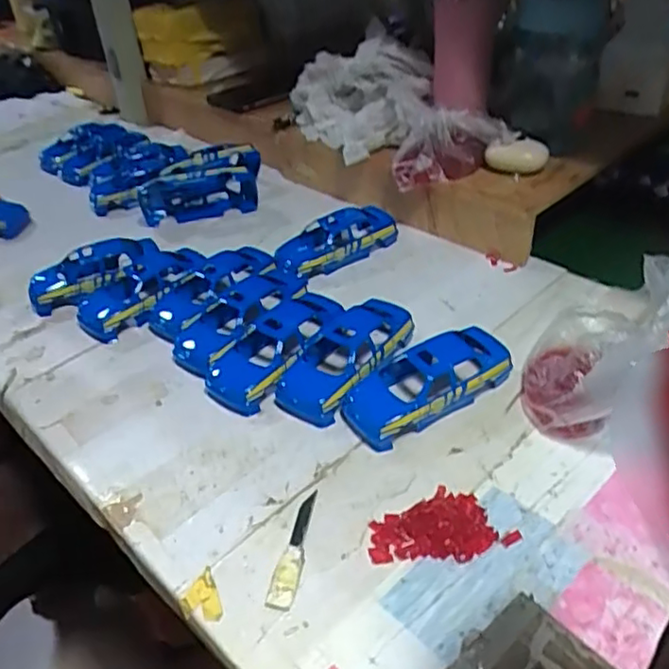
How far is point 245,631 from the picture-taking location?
0.342m

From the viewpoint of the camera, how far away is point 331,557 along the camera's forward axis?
1.227 ft

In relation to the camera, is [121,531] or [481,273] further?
[481,273]

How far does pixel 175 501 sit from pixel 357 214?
0.334m

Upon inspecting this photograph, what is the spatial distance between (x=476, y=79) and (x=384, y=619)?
0.570m

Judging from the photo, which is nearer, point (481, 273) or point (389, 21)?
point (481, 273)

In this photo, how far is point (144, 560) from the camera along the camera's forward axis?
15.11 inches

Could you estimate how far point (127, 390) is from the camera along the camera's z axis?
0.506m

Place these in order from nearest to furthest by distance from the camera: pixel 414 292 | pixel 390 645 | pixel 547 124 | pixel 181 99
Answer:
pixel 390 645 → pixel 414 292 → pixel 547 124 → pixel 181 99

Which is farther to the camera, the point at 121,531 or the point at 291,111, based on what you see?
the point at 291,111

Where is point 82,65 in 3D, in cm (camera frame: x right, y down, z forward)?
(-41.6, -44.5, 104.4)

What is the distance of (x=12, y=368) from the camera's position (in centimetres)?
54.3

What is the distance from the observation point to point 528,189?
582 mm

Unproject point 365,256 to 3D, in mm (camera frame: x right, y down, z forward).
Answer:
(30, -77, 625)

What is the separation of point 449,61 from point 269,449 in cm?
45.5

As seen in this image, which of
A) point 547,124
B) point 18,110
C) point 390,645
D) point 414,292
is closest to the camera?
point 390,645

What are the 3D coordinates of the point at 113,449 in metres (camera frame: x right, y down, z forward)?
(-0.162, 0.084, 0.463)

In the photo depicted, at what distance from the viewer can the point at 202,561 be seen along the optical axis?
377 millimetres

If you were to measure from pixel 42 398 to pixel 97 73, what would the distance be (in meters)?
0.709

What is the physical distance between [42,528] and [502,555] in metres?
0.480

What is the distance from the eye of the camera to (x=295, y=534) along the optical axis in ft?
1.264

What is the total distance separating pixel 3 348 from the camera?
560mm

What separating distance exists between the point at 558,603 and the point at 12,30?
4.282 feet
